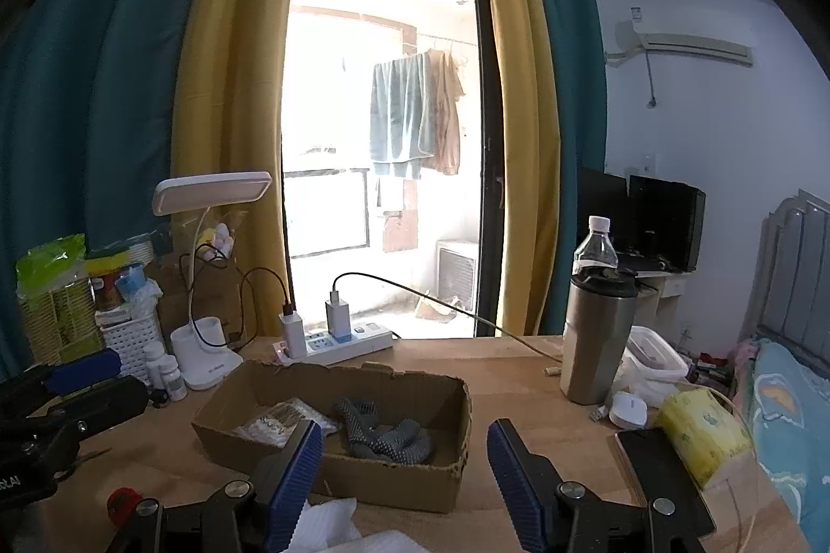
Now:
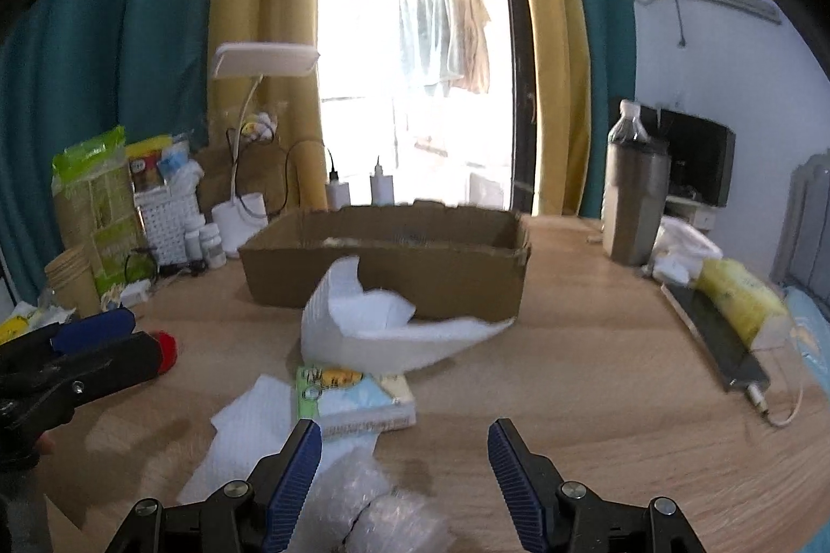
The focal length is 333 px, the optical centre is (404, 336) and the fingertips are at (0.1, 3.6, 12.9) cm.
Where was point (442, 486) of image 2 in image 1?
out of view
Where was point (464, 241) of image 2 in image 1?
[410, 414]
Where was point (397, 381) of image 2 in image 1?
out of view
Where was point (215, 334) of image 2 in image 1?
[174, 487]
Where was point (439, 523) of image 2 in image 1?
out of view
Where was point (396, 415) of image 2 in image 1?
out of view
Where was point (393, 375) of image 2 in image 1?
out of view
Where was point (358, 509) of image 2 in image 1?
out of view
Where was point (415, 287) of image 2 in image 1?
[357, 484]
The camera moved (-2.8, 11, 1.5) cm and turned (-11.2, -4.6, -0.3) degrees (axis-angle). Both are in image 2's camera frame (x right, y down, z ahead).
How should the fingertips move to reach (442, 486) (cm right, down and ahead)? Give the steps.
In image 1: out of view, so can't triangulate
Depth ~ 16.0 cm
Right of the camera ~ 2.0 cm
Down from the camera ~ 7.8 cm
From the fingertips = (right, down, depth) - fingertips = (2.0, 7.8, 16.0) - (0.1, 3.6, 12.9) = (1.9, 4.2, 3.1) cm
If I closed now, would that point be between the fingertips? no
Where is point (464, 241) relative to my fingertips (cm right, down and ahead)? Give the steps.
In image 1: (410, 414)
Lens distortion: small
Corrected for the turn = (410, 414) rotated by (11.2, 4.6, 0.3) degrees = (436, 348)
Parallax in y = 348 - 241 = 107 px
Pixels from centre = 348 - 336 = 12 px
Depth = (focal length * move down - pixels from centre * move ahead) / parallax = (333 * 11 - 12 * 1.5) / 107 = (3663 - 18) / 107 = 3645 / 107 = 34.1 cm
Right of the camera ~ 6.4 cm
Down from the camera ~ -10.2 cm
From the fingertips = (right, down, depth) - fingertips = (6.4, -10.2, 34.1) - (0.1, 3.6, 12.9) = (6.3, -13.8, 21.2) cm
If I closed now, would that point be between the fingertips? no
